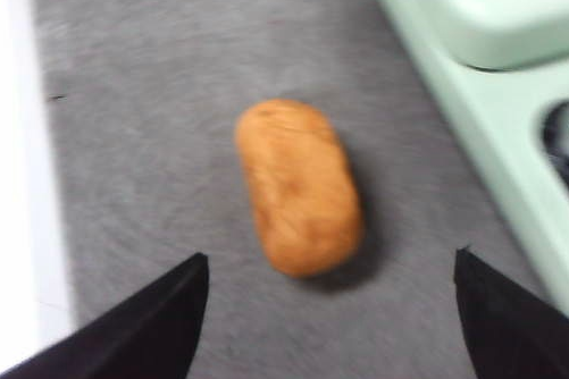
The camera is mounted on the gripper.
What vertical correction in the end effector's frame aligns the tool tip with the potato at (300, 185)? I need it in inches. It's 1 inch down in the gripper's frame.
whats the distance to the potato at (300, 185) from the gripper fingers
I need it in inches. It's 4 inches.
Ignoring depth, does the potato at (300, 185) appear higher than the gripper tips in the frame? Yes.
